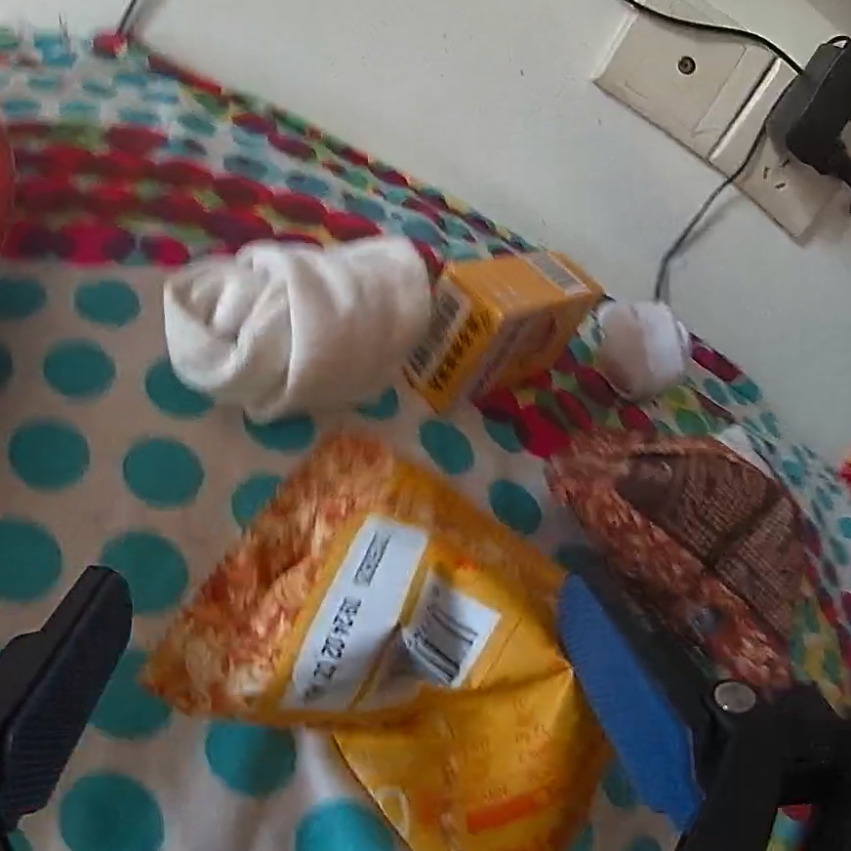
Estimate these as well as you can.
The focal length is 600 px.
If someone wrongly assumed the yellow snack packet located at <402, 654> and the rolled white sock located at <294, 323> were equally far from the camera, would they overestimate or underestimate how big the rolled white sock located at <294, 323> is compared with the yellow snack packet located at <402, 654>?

underestimate

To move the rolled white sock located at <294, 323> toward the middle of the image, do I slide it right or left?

right

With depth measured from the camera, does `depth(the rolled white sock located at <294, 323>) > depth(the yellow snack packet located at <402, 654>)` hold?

yes

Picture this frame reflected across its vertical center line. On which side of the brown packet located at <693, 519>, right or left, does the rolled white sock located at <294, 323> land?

right

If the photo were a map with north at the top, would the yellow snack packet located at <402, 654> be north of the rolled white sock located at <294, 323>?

no

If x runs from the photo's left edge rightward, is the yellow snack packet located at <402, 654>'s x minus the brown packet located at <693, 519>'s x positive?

no

